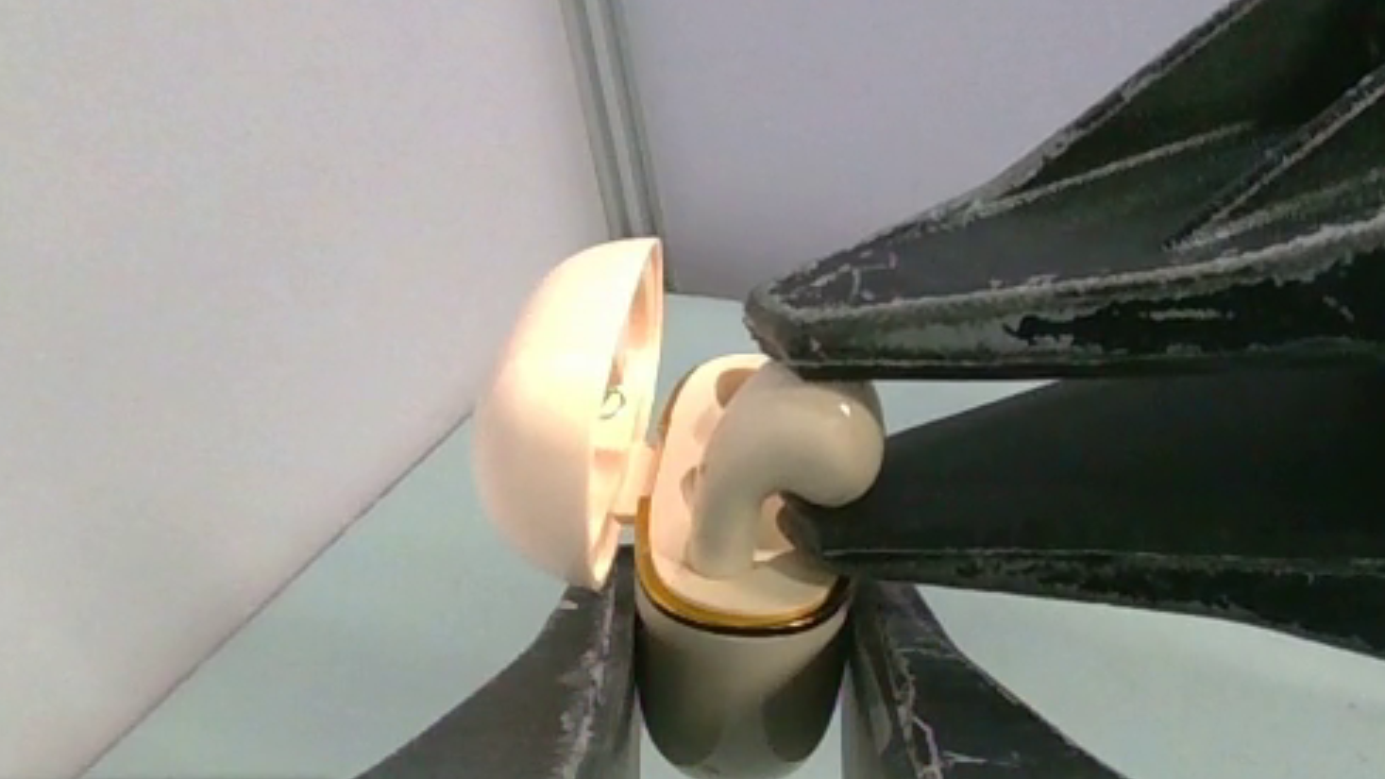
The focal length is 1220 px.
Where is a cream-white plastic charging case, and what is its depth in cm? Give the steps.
Pixel: (576, 480)
Edge pixels: (491, 383), (842, 623)
Size in pixels = √((842 - 491)² + (623 - 383)²) = 425 px
Actual size ≈ 4.1 cm
Distance = focal length · actual size / size in pixels = 1220 · 4.1 / 425 = 11.8 cm
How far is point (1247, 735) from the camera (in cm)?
50.8
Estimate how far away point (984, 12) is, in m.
0.730
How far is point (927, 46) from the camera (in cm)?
75.7
